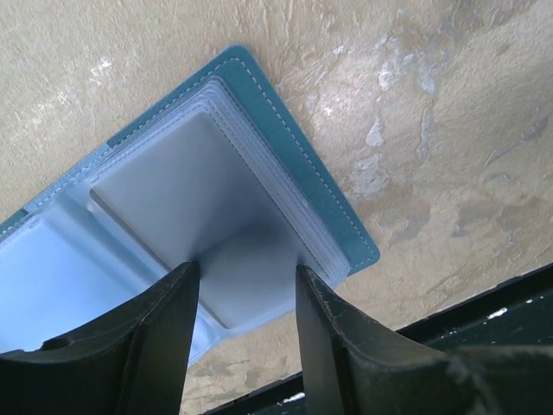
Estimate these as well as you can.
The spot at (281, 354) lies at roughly 19.5 cm from the camera.
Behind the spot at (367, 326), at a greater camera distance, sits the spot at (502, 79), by 4.7 cm.
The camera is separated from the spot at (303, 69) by 12.6 cm.
